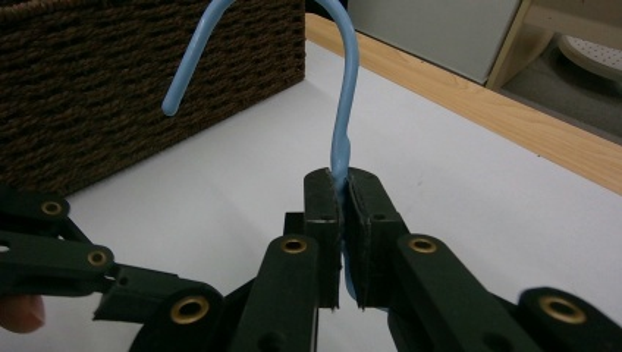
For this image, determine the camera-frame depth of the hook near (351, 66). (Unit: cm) 9.7cm.
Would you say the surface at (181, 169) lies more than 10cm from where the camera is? yep
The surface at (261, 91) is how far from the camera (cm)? 30.2cm.
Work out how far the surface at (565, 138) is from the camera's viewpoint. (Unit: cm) 29.8cm from the camera.
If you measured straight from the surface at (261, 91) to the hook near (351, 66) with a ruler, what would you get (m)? I'd say 0.219m.
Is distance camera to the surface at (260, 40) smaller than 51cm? yep
